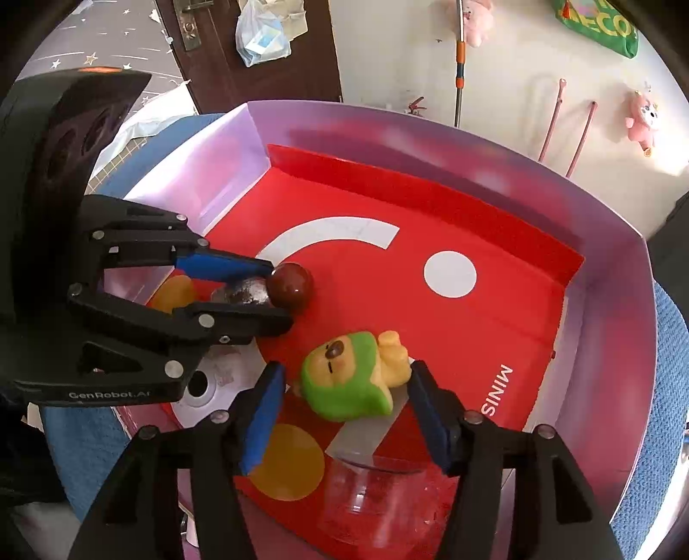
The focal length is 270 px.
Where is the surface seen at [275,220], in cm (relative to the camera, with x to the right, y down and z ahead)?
(-5.2, -5.9, 18.8)

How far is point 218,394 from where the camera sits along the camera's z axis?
110mm

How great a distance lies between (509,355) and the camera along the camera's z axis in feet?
0.396

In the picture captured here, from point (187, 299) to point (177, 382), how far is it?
0.089 meters

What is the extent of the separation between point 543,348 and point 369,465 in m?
0.114

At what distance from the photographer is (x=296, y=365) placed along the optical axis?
138 mm

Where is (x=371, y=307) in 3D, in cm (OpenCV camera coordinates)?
(1.5, 0.5, 14.8)

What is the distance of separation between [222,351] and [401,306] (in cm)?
10.0

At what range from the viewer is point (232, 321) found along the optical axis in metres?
0.111

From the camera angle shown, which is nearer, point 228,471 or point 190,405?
point 228,471

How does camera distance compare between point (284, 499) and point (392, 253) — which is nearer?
point (284, 499)

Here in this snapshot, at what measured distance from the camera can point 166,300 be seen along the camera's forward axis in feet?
0.480

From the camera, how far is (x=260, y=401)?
0.086m

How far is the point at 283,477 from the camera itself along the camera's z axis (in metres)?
0.097

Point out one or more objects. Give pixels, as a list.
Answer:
- clear glass cup (370,496)

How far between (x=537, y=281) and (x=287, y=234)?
17.1cm

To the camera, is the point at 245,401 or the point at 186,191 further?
the point at 186,191

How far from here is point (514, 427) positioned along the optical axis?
10.3cm
